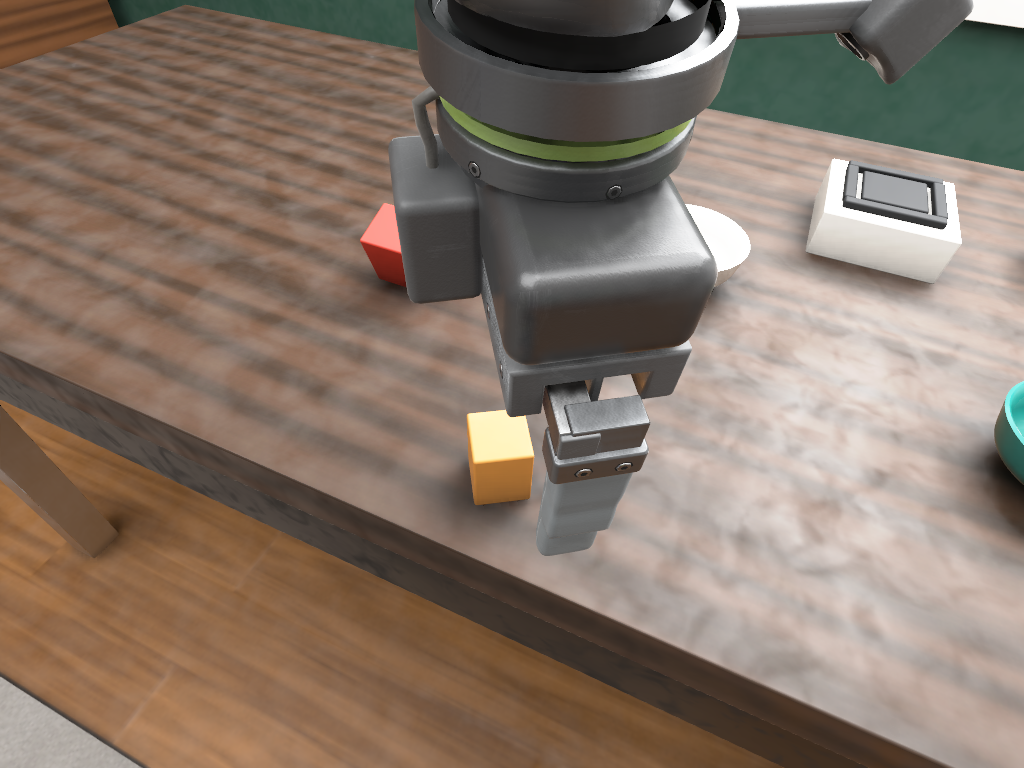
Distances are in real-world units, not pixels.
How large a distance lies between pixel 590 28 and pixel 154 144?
798 millimetres

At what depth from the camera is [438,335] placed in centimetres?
50.7

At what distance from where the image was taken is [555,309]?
0.408 feet

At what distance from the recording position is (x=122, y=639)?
3.491 ft

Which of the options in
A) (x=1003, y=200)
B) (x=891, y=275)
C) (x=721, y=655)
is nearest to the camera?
(x=721, y=655)

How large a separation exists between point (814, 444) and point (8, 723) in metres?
1.261

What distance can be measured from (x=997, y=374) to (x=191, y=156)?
85.2 cm

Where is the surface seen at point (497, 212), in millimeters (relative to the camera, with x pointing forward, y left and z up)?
(135, 3, 39)

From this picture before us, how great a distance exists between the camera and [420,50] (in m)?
0.128

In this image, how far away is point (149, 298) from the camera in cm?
52.9

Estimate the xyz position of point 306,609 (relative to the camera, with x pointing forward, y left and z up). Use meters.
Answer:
(1.110, 0.383, -0.421)

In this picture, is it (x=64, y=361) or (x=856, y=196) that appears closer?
(x=64, y=361)

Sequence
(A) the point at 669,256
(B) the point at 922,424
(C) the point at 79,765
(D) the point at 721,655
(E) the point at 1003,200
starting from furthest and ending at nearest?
(C) the point at 79,765, (E) the point at 1003,200, (B) the point at 922,424, (D) the point at 721,655, (A) the point at 669,256

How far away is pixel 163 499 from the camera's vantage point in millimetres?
1258

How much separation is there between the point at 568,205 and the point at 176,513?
1348 mm

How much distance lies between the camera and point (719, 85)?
5.03 inches

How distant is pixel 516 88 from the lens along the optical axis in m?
0.112

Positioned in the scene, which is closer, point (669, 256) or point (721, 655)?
point (669, 256)

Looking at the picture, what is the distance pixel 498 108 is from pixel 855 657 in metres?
0.361

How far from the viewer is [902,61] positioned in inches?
5.94

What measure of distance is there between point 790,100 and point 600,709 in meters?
1.259

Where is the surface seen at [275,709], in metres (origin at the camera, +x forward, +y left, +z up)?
(0.995, 0.396, -0.544)
